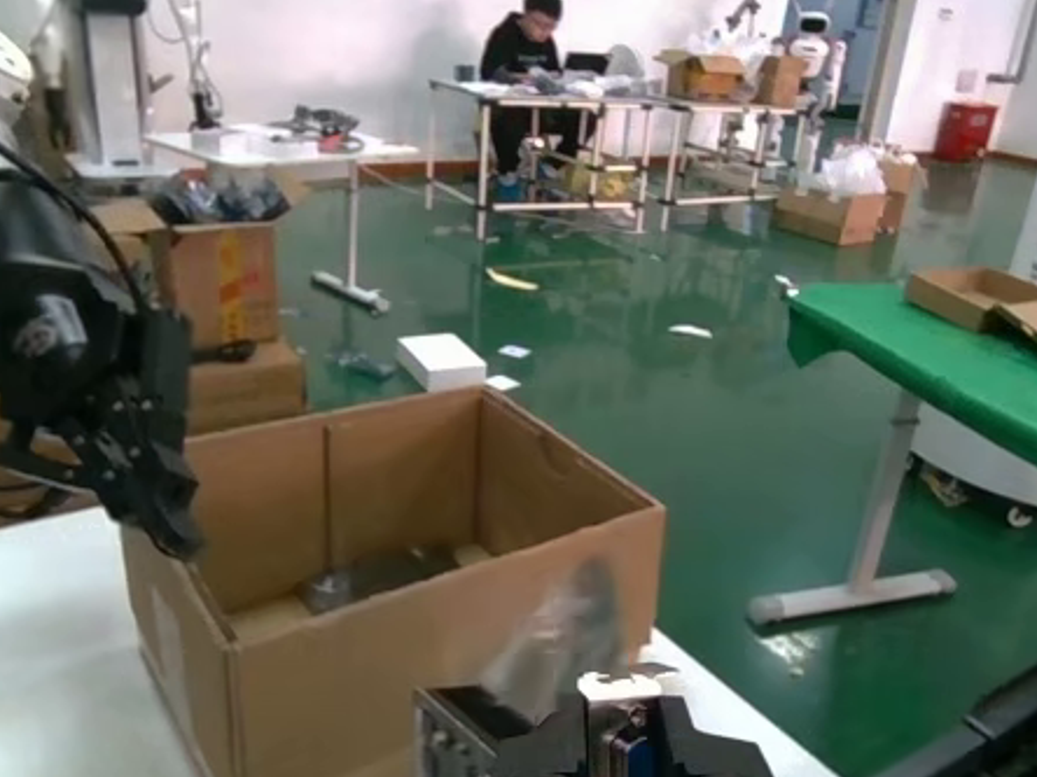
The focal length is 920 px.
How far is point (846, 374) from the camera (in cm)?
328.1
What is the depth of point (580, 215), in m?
5.023
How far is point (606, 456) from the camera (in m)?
2.573
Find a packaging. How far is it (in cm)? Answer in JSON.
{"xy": [290, 705], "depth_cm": 50.5}
